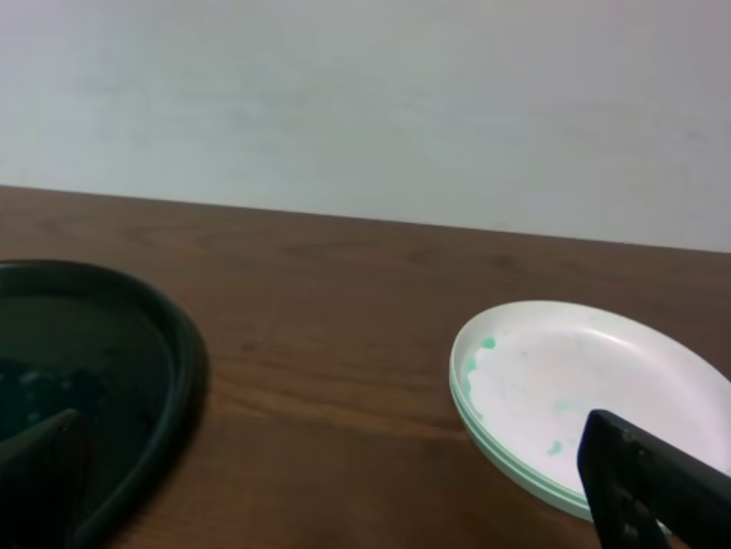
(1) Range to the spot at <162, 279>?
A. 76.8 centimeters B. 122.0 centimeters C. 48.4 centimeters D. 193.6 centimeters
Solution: C
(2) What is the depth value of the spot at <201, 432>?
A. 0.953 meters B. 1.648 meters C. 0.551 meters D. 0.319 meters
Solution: D
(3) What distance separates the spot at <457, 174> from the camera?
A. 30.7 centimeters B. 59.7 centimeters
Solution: B
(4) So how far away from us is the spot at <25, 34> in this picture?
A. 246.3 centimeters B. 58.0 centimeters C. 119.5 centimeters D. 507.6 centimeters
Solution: B
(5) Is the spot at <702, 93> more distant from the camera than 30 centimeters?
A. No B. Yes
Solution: B
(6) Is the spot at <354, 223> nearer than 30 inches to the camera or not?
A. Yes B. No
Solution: A
